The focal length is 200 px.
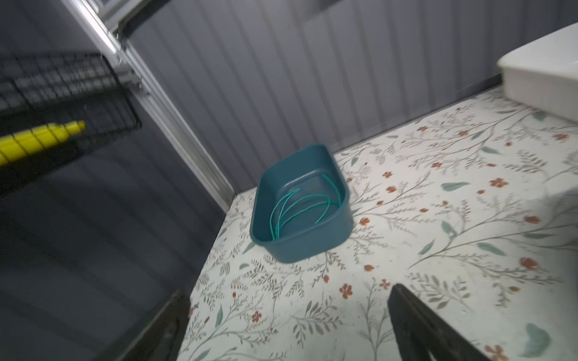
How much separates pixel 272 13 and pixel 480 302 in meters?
0.529

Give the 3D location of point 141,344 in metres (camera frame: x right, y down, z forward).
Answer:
(-0.047, 0.049, 0.065)

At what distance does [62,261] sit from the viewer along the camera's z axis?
280 mm

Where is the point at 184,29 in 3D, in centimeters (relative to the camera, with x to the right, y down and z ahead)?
(-23.0, -30.8, 44.3)

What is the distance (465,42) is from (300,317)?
1.889ft

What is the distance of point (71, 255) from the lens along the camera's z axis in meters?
0.290

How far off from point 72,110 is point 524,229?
65.3cm

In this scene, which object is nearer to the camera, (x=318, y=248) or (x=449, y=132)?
(x=318, y=248)

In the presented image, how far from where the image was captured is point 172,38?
0.453 m

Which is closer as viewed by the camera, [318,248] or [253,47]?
[318,248]

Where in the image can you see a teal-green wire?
(297, 206)

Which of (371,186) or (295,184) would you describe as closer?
(371,186)

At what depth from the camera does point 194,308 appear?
342 millimetres

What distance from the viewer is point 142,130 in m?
0.462

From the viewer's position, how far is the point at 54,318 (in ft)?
0.846

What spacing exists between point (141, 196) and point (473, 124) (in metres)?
0.644

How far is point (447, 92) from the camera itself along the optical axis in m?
0.469

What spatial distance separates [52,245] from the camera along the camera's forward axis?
27.6 cm

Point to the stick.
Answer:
(40, 141)
